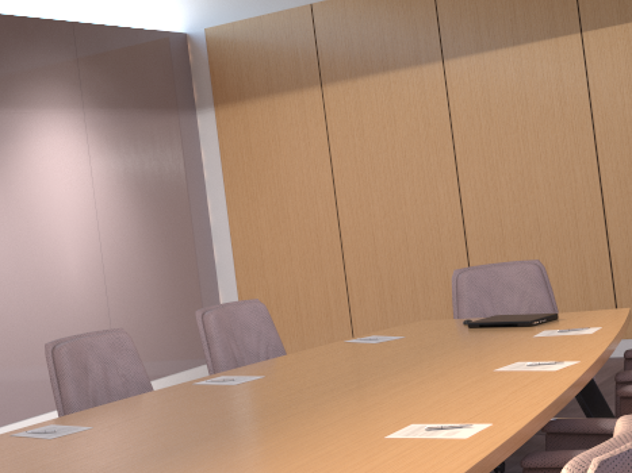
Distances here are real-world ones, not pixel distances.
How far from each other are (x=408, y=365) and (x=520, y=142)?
506 cm

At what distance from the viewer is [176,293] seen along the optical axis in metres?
10.1

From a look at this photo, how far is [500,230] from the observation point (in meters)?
9.33

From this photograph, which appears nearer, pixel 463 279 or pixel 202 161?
pixel 463 279

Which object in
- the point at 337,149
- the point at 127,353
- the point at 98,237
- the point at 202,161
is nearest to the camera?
the point at 127,353

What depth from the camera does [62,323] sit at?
8.79 meters

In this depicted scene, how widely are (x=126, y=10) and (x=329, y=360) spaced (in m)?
6.32

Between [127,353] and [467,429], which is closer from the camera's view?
[467,429]

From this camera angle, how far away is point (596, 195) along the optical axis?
353 inches

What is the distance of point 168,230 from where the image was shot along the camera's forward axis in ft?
33.0

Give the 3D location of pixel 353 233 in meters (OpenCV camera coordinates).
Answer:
(0.31, -0.03, 9.93)

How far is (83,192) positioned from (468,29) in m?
3.22

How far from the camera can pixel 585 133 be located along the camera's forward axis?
352 inches

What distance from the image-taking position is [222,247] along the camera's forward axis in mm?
10569

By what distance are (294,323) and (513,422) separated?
282 inches

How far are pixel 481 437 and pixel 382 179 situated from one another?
6.82 m

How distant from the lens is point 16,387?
327 inches

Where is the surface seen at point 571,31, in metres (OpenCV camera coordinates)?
(1.86, -1.50, 8.94)

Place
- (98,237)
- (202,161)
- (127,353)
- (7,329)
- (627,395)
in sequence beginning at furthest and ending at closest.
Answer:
(202,161) > (98,237) > (7,329) > (127,353) > (627,395)

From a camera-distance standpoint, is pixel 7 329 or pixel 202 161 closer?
pixel 7 329

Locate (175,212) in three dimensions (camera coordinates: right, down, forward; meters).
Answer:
(-1.20, -0.20, 10.16)

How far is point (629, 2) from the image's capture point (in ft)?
28.6

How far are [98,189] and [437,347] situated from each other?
504 centimetres
